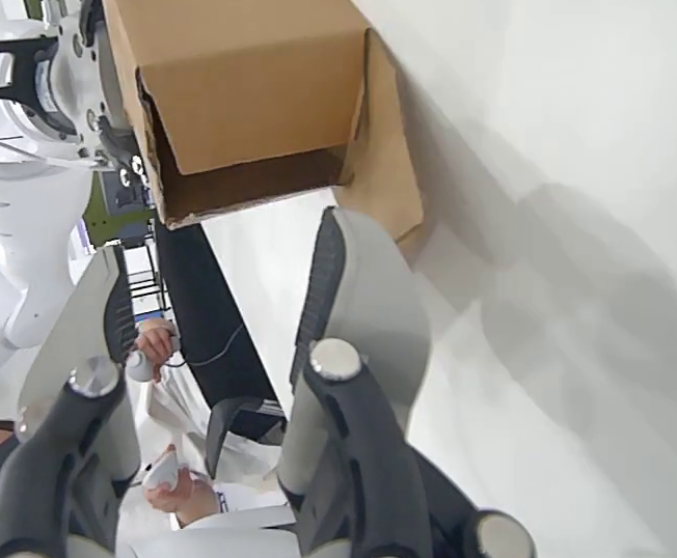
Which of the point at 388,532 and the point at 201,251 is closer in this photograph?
the point at 388,532

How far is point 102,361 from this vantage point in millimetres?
83

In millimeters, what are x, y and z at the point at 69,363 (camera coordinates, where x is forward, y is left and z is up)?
(85, 50, -16)

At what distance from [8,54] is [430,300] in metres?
0.276

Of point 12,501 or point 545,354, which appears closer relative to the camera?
point 12,501

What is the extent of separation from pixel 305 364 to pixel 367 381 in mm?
11

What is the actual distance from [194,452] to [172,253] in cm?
41.6

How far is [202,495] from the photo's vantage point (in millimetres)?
929

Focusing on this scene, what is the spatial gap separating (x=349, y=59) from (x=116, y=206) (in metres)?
1.003

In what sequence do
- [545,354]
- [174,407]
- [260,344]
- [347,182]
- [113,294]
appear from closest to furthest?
1. [113,294]
2. [545,354]
3. [347,182]
4. [260,344]
5. [174,407]

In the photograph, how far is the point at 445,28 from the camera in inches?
5.36

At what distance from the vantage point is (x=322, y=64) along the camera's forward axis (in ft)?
0.535

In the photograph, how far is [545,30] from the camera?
11.0cm

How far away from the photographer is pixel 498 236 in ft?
0.470

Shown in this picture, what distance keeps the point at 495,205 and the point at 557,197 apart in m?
0.021

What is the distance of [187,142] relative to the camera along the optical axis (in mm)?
160

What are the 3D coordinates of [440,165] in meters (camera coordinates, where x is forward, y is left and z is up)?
(0.158, -0.030, 0.035)

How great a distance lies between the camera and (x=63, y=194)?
41.0 centimetres

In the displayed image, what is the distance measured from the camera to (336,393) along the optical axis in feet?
0.272

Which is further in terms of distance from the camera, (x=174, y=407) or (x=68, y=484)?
(x=174, y=407)

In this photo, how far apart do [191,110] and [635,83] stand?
0.117 meters

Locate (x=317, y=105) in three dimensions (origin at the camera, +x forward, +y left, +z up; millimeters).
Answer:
(173, 8, 62)

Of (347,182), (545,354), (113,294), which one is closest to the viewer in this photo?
(113,294)
